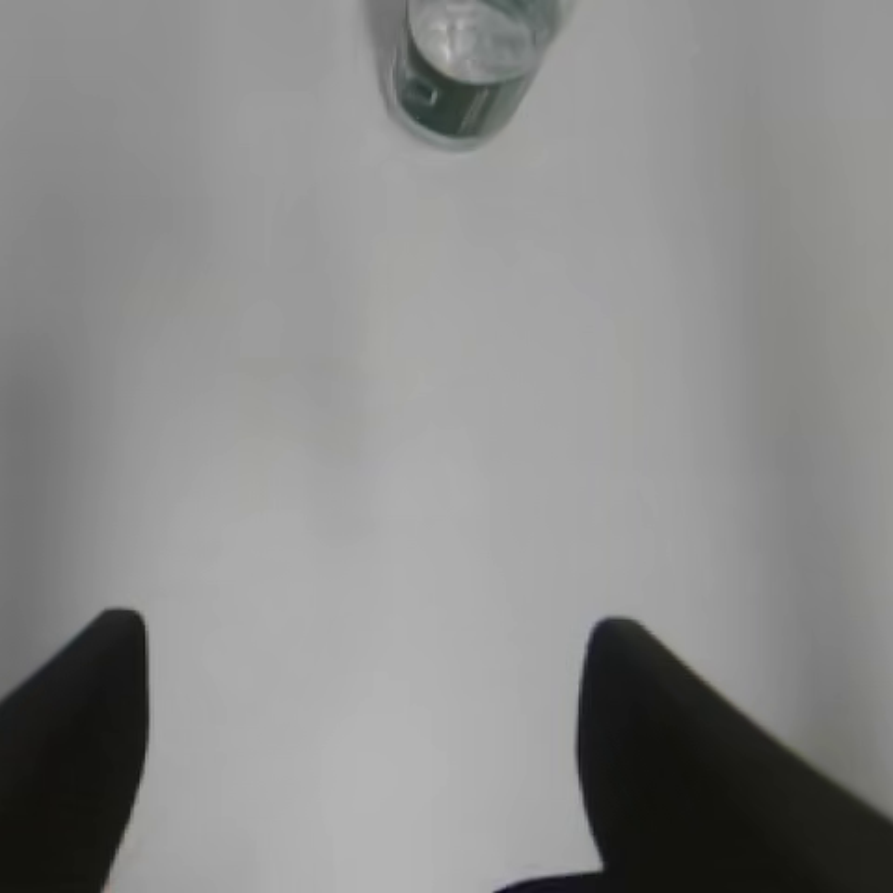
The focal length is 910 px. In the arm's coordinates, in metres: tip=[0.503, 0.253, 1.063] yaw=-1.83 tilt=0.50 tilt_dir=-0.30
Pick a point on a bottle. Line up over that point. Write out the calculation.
Bottle: pixel (471, 54)
Where the gripper would land: (350, 571)
Offset right in the picture ≈ 0.044 m
Offset up in the picture ≈ 0.200 m
Picture right, in the arm's axes = (cos(yaw), sin(yaw)) = (cos(-1.83), sin(-1.83)) = (-0.256, -0.967)
Picture up, in the arm's axes = (-sin(yaw), cos(yaw)) = (0.967, -0.256)
Move = offset right × picture right + offset up × picture up = 0.044 × (-0.256, -0.967) + 0.200 × (0.967, -0.256) = (0.182, -0.094) m
Goal = tip + move = (0.503, 0.253) + (0.182, -0.094) = (0.685, 0.159) m
Distance to move = √(0.182² + (-0.094)²) = 0.205 m
Lined up before moving (within 0.02 m)? 0.205 ≥ 0.02, so no
